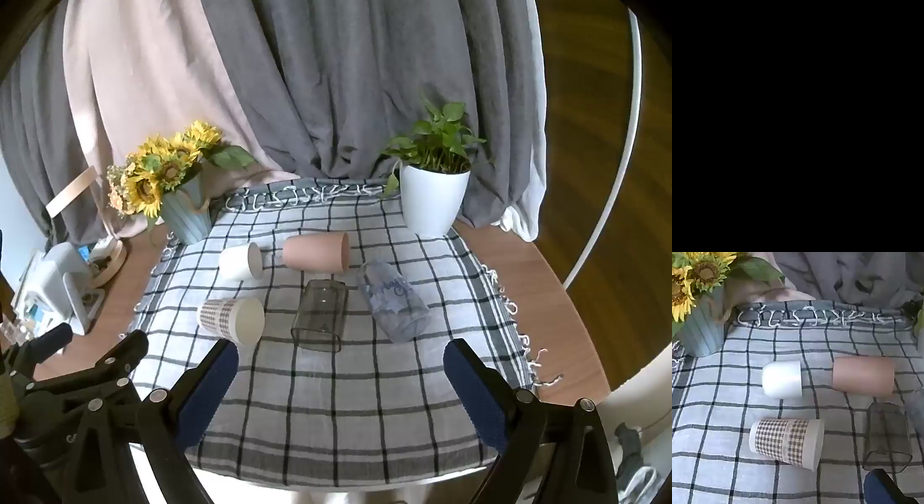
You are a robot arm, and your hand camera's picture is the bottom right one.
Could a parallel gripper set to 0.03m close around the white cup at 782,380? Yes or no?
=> No
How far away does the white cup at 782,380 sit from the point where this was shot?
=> 39.6cm.
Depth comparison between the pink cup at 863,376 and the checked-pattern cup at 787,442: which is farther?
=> The pink cup is further.
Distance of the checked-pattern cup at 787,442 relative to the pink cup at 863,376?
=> They're about 18.3cm apart.
